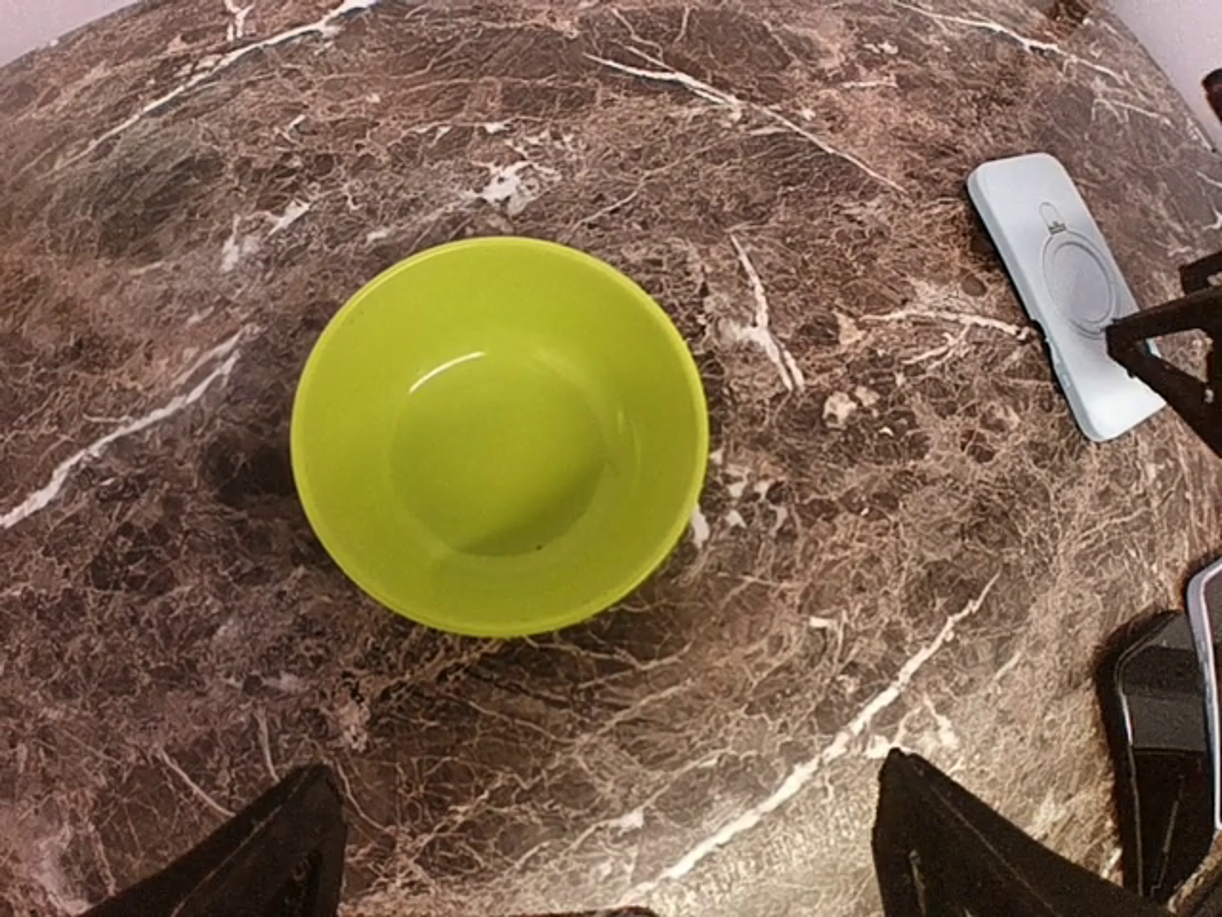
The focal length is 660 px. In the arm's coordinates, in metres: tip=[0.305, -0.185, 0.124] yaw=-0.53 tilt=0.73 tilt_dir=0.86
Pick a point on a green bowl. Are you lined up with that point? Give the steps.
Green bowl: at (501, 430)
Where the gripper would land if lowered straight down: (555, 730)
Error right in the image: about -0.018 m
Error up in the image: about 0.096 m
Image right, in the arm's axes = (cos(yaw), sin(yaw)) = (cos(-0.53), sin(-0.53)) = (0.863, -0.506)
Image up, in the arm's axes = (-sin(yaw), cos(yaw)) = (0.506, 0.863)
Move = error right * image right + error up * image up = -0.018 * (0.863, -0.506) + 0.096 * (0.506, 0.863) = (0.033, 0.092) m
New position = tip + move = (0.305, -0.185) + (0.033, 0.092) = (0.338, -0.093) m
Length of the move = sqrt(0.033^2 + 0.092^2) = 0.098 m
Lined up (within 0.02 m)? 0.098 >= 0.02, so no
